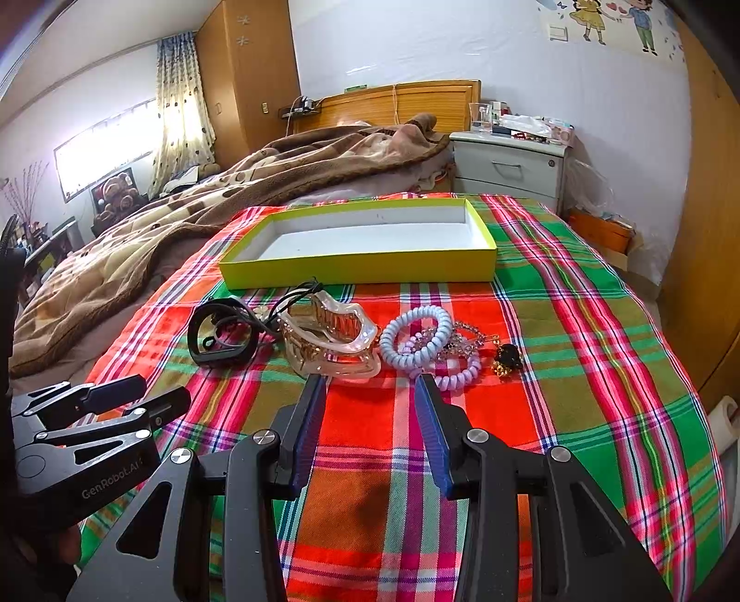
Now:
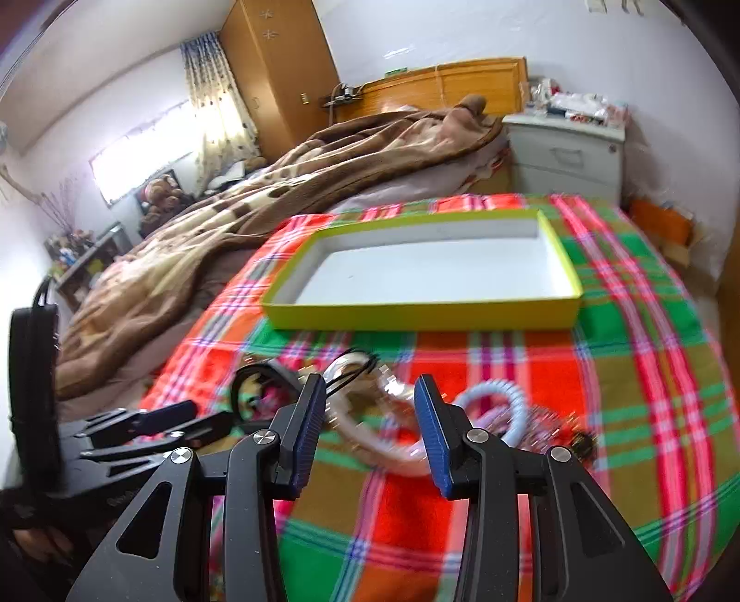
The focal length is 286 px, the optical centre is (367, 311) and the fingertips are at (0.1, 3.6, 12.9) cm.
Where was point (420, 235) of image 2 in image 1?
[361, 220]
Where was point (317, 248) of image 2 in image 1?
[269, 229]
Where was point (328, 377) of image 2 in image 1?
[279, 306]
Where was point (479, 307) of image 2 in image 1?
[407, 256]
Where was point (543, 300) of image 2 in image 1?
[462, 252]
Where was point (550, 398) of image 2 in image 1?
[472, 322]
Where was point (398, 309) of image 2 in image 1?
[340, 260]
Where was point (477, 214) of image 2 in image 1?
[412, 201]
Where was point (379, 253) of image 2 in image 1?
[324, 233]
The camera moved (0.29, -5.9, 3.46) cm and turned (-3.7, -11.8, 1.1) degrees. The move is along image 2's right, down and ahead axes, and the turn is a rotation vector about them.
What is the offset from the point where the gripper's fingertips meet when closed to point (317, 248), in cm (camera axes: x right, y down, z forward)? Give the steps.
Same point in image 1: (269, 229)
Lens distortion: too large to triangulate
Depth by eye ≈ 35.9 cm
Right of the camera ≈ -6.6 cm
Down from the camera ≈ -8.1 cm
Offset = (right, down, depth) - fingertips = (-6.6, -8.1, 35.9) - (0.1, 3.6, 12.9) = (-6.7, -11.7, 23.0) cm
Between the fingers? no
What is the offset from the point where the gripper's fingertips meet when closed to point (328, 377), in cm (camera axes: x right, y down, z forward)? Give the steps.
Same point in image 1: (279, 306)
Lens distortion: small
Without the rotation = (279, 306) rotated by (3.7, 11.8, -1.1) degrees = (340, 289)
Disparity in y = 289 - 377 = -88 px
Pixels from centre = 289 - 311 = -22 px
Depth = (focal length × move down - pixels from centre × move ahead) / disparity = (286 × (-5.9) - (-22) × 3.46) / (-88) = (-1687.4 - (-76.12)) / (-88) = -1611.28 / (-88) = 18.3 cm
Right of the camera ≈ -2.6 cm
Down from the camera ≈ 4.4 cm
Offset = (right, down, depth) - fingertips = (-2.6, 4.4, 18.3) - (0.1, 3.6, 12.9) = (-2.7, 0.8, 5.4) cm
Between the fingers? no
